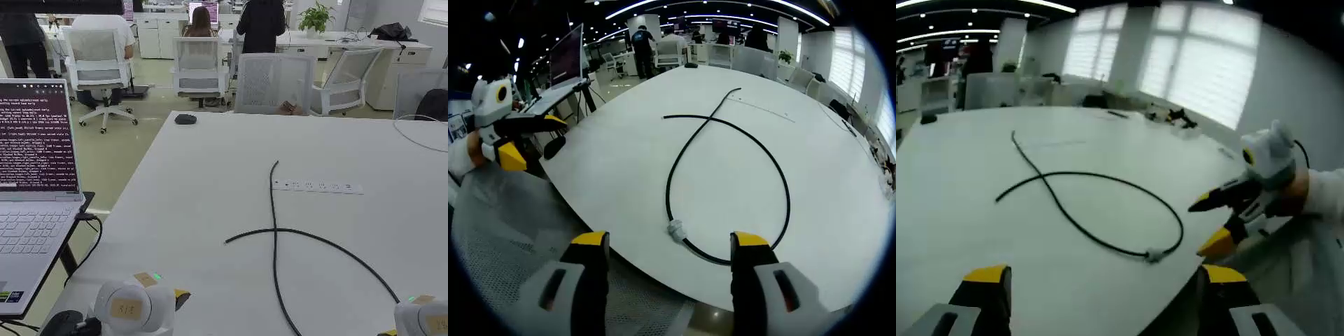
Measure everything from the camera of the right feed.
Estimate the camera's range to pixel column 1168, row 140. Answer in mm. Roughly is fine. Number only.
1142
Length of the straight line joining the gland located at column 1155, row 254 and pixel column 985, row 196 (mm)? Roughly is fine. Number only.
348
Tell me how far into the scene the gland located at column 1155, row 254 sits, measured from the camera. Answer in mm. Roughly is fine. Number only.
303
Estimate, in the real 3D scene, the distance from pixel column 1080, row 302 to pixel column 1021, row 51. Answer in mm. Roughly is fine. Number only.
6435
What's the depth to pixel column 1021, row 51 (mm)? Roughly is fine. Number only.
4523
